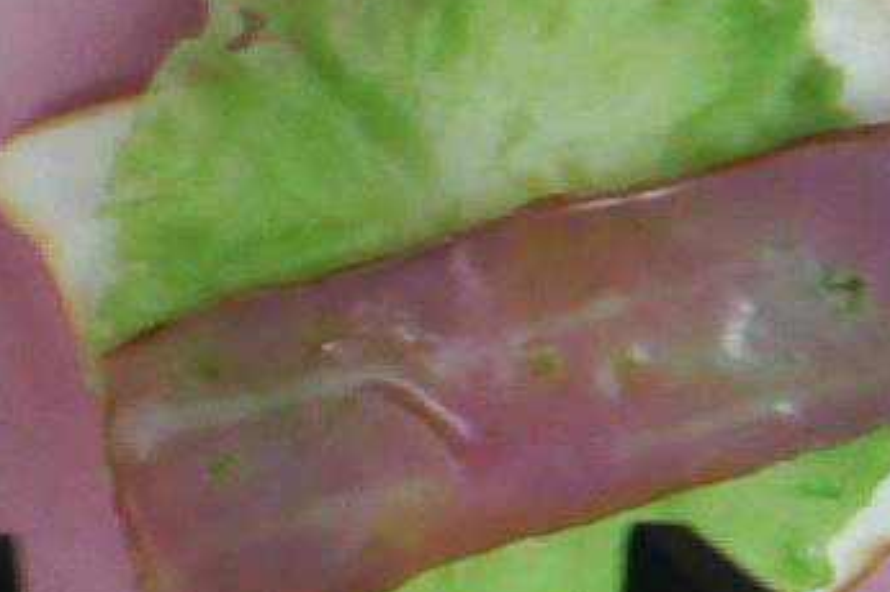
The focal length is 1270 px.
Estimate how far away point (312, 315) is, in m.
0.158
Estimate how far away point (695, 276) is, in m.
0.168
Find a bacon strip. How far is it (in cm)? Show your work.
Location: (574, 361)
Opposite edges: (518, 212), (610, 510)
Size in pixels = sqrt((610 - 518)**2 + (510 - 212)**2) = 312 px
Physical size ~ 4.2 cm
Distance from the camera = focal length * physical size / size in pixels = 1270 * 4.2 / 312 = 17.1 cm
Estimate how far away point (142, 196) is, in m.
0.159
